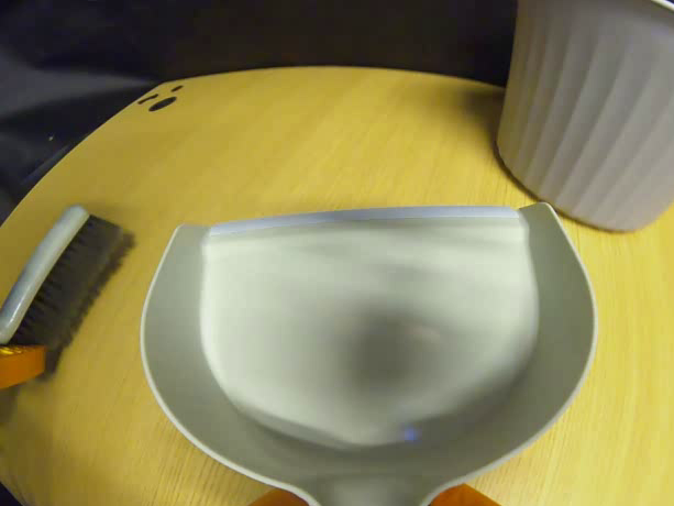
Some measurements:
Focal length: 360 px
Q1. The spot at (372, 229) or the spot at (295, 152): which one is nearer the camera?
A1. the spot at (372, 229)

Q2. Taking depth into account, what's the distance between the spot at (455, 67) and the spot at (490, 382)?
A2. 488 mm

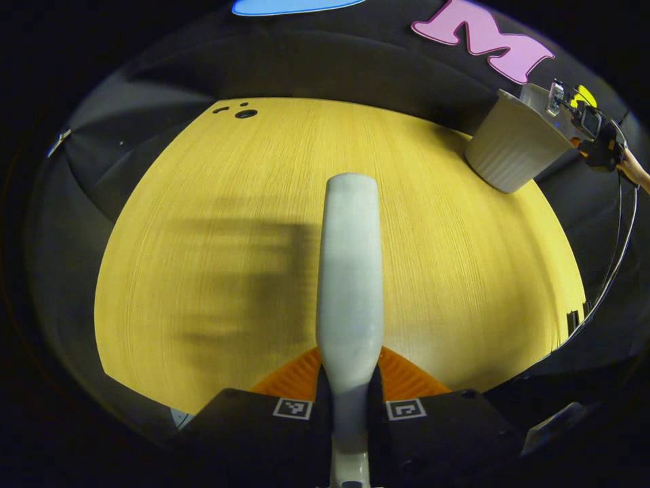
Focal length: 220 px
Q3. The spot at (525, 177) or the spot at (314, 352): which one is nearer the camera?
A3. the spot at (314, 352)

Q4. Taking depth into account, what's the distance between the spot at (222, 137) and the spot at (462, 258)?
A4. 496 mm

